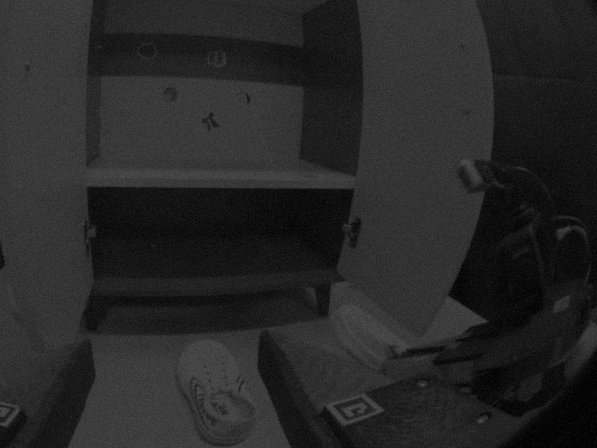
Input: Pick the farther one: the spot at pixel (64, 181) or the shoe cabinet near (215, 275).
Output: The shoe cabinet near (215, 275), by depth.
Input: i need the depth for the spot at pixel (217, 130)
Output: Somewhere near 0.653 m.
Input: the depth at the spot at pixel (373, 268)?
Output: Estimated at 0.544 m.
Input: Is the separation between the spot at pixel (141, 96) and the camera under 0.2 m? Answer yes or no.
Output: no
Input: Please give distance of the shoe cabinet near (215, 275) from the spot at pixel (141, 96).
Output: Straight line: 0.440 m.
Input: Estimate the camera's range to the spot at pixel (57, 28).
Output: Somewhere near 0.178 m.
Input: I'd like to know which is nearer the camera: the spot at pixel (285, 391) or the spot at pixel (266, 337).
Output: the spot at pixel (285, 391)
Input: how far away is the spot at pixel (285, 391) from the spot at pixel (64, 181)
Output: Best guess: 0.325 m.
